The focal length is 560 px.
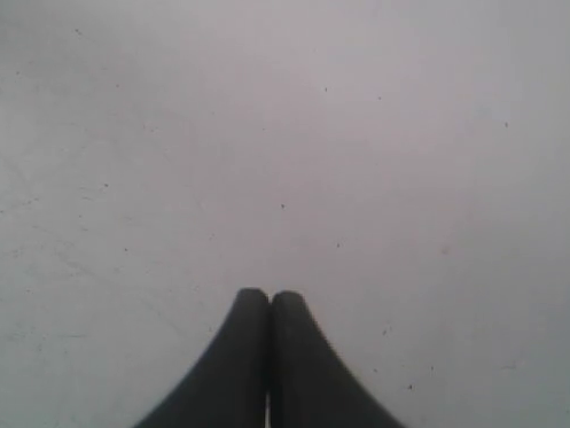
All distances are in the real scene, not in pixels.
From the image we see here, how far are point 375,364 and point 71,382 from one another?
14.1 centimetres

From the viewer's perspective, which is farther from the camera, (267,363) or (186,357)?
(186,357)

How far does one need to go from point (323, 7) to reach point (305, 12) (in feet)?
0.04

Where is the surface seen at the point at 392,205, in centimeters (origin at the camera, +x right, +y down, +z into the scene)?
(5.6, -0.4, 29.4)

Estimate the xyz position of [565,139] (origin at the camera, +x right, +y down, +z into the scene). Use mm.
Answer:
(156, -42, 319)

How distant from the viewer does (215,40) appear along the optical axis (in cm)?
28.9

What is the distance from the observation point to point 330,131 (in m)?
0.29

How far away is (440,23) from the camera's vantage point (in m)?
0.32

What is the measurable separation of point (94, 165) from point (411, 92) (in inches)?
6.67

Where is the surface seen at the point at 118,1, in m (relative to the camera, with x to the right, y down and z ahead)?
(-0.085, -0.108, 0.283)

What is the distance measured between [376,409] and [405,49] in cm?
26.3

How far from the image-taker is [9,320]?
0.827ft

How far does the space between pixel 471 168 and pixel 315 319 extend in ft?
0.39

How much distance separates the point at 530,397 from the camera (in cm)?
29.3

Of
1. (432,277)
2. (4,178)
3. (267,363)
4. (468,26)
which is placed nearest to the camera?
(267,363)

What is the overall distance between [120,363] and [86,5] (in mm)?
175

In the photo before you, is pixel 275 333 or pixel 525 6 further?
pixel 525 6

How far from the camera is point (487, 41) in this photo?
1.048 feet

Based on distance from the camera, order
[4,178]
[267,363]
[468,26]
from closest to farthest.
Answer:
[267,363] < [4,178] < [468,26]

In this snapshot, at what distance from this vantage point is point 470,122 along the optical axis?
1.016 feet

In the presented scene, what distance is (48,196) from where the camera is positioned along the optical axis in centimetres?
26.3

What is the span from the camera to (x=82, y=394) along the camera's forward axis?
0.25 metres

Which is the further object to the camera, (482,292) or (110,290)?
(482,292)
